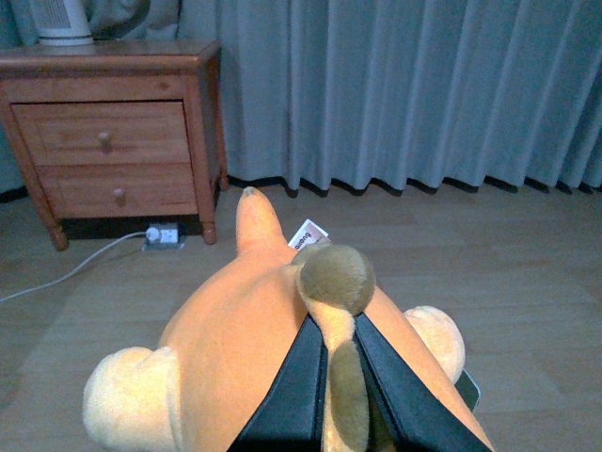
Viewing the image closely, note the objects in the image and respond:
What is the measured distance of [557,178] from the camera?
4.730 feet

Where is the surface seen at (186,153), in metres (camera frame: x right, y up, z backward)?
(-0.287, 0.190, -0.936)

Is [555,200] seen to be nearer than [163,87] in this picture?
No

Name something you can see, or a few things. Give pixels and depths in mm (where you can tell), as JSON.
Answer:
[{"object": "toy", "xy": [235, 338], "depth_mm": 119}, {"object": "small white tag", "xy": [308, 234]}]

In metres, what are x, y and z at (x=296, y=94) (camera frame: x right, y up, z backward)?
(-0.015, 0.442, -1.223)

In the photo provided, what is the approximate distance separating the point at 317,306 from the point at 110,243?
1.12 meters

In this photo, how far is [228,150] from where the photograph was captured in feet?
4.38

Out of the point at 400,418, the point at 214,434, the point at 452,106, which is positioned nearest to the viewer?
the point at 400,418

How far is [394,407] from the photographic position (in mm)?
65

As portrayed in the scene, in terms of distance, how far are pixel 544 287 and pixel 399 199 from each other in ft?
1.75

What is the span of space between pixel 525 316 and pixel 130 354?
92.2 cm

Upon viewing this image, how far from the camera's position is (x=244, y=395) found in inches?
4.06

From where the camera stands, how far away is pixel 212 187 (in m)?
1.03

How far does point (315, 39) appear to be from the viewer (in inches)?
45.09

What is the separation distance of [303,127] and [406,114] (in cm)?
35.8

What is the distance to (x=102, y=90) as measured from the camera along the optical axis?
837 millimetres

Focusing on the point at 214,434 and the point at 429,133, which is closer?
the point at 214,434

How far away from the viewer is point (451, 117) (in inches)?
50.28
